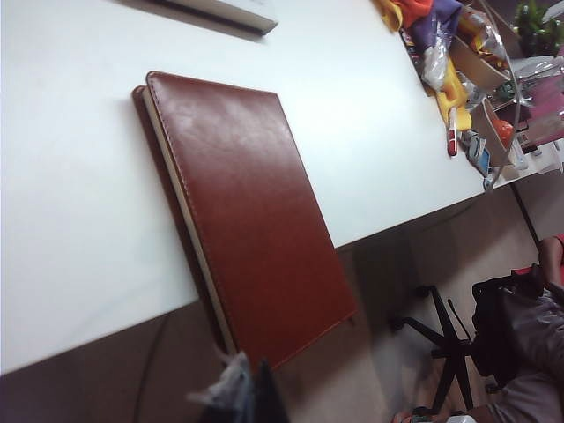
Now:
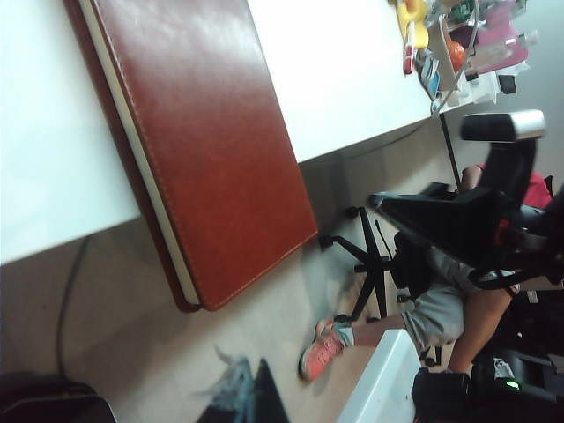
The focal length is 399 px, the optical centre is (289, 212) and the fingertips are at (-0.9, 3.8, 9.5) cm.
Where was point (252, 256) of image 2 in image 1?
[291, 332]
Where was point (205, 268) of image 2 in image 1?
[248, 341]
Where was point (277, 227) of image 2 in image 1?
[315, 306]
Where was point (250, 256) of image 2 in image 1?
[290, 333]
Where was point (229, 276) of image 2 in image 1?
[270, 350]
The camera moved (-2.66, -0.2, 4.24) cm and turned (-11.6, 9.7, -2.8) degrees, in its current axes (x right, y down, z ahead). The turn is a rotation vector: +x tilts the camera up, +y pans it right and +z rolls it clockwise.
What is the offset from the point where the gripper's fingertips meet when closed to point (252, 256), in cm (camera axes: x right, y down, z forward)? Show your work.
Same point in image 1: (291, 332)
Lens distortion: small
Without the rotation = (291, 332) rotated by (11.6, -9.7, 2.8) degrees = (220, 247)
Parallax in x = 220 - 252 = -32 px
Pixels from centre = 220 - 289 = -69 px
Depth = (focal length * move right - pixels from centre * move ahead) / parallax = (399 * (-2.66) - (-69) * 4.24) / (-32) = (-1061.34 - (-292.56)) / (-32) = -768.78 / (-32) = 24.0 cm
Right of the camera = (x - centre x) * depth / focal length = (252 - 289) * 24.0 / 399 = -2.2 cm
Down from the camera = (y - centre y) * depth / focal length = (256 - 212) * 24.0 / 399 = 2.6 cm
From the fingertips = (right, down, depth) - fingertips = (-2.2, 2.6, 24.0) - (-0.9, 3.8, 9.5) = (-1.3, -1.2, 14.5) cm
Is that point where the fingertips would close? no
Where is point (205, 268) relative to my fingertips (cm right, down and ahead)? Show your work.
Same point in image 1: (248, 341)
Lens distortion: small
Without the rotation = (248, 341) rotated by (11.6, -9.7, 2.8) degrees = (177, 255)
Parallax in x = 177 - 205 = -28 px
Pixels from centre = 177 - 289 = -112 px
Depth = (focal length * move right - pixels from centre * move ahead) / parallax = (399 * (-2.66) - (-112) * 4.24) / (-28) = (-1061.34 - (-474.88)) / (-28) = -586.46 / (-28) = 20.9 cm
Right of the camera = (x - centre x) * depth / focal length = (205 - 289) * 20.9 / 399 = -4.4 cm
Down from the camera = (y - centre y) * depth / focal length = (268 - 212) * 20.9 / 399 = 2.9 cm
From the fingertips = (right, down, depth) - fingertips = (-4.4, 2.9, 20.9) - (-0.9, 3.8, 9.5) = (-3.5, -0.9, 11.4) cm
Is that point where the fingertips would close? no
